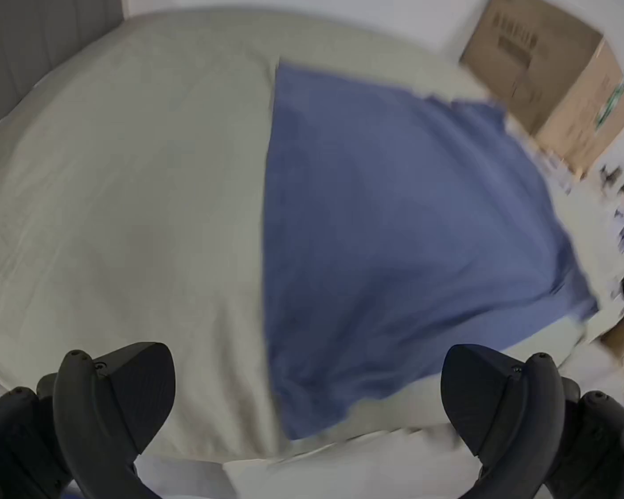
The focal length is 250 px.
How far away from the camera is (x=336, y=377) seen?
0.18 meters

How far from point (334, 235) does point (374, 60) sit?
52.0 cm

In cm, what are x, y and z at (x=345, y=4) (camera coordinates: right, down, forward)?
(13.4, -93.5, 64.8)

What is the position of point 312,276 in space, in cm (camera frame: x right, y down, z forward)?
(0.1, 2.3, 21.2)

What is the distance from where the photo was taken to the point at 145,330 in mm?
163

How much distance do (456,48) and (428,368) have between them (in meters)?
1.29

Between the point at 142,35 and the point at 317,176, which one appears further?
the point at 142,35

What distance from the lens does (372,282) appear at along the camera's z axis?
225 millimetres

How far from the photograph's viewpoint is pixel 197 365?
16.4 cm

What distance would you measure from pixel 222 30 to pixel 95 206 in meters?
0.56

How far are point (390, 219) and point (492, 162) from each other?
0.33 meters

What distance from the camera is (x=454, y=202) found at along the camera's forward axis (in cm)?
30.5

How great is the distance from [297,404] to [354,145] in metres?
0.29

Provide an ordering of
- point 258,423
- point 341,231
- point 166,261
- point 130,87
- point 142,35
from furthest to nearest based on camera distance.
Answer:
point 142,35, point 130,87, point 341,231, point 166,261, point 258,423

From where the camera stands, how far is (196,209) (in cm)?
21.7

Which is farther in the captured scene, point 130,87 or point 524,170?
point 524,170

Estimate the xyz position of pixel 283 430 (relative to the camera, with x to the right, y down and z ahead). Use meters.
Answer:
(-0.020, 0.135, 0.157)

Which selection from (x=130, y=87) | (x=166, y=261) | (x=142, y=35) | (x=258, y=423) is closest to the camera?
(x=258, y=423)

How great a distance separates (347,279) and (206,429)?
0.549 feet

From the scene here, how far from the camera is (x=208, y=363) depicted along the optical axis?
167mm

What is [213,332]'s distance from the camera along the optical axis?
0.18 meters

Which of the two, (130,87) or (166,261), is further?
(130,87)

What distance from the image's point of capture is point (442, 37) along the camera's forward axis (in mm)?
734
